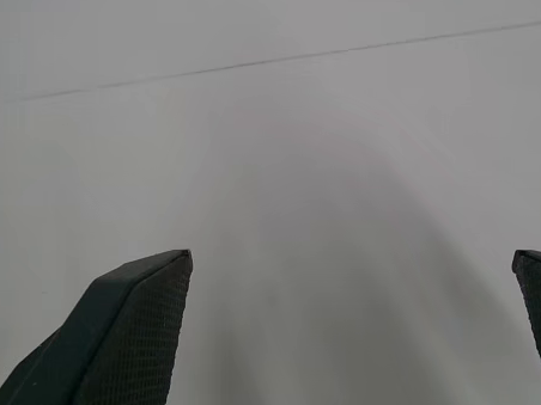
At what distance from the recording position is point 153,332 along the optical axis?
8.0cm

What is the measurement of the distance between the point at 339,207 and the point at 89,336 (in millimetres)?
147

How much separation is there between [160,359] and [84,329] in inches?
0.77

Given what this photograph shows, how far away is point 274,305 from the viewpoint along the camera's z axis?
0.174 meters

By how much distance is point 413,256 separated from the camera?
0.182 meters

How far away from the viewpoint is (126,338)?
70mm

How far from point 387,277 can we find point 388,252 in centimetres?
1.2

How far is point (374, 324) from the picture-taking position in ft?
0.544

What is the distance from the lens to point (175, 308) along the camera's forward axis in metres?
0.092

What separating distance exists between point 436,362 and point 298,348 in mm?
47

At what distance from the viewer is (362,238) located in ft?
0.624

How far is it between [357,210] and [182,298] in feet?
0.382

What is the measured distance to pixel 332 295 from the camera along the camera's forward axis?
17.5cm

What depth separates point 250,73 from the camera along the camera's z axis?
0.266 metres

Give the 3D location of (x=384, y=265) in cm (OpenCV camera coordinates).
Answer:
(4.5, 2.5, 18.1)

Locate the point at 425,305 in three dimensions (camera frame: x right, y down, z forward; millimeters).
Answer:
(57, 38, 168)

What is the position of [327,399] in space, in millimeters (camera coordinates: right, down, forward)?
(18, 65, 150)
